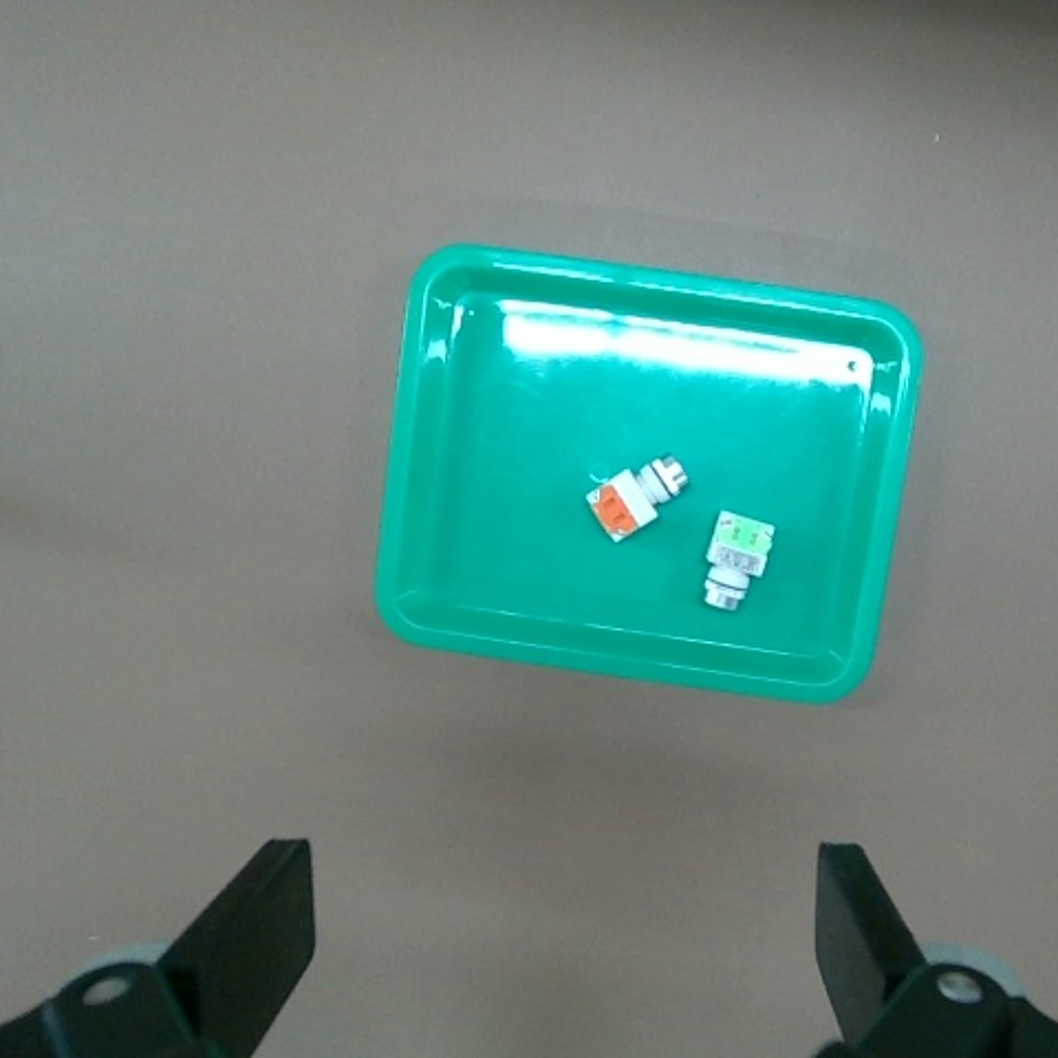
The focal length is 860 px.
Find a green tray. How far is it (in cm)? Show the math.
Pixel: (424, 530)
Endpoints: (391, 438), (898, 510)
Size in the image = √((898 - 391)² + (510 - 438)²) = 512 px
True size ≈ 33.2 cm
Distance from the camera = focal length × true size / size in the image = 860 × 33.2 / 512 = 55.8 cm
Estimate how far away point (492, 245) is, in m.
0.571
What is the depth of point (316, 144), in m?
0.568
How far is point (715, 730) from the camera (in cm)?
59.6
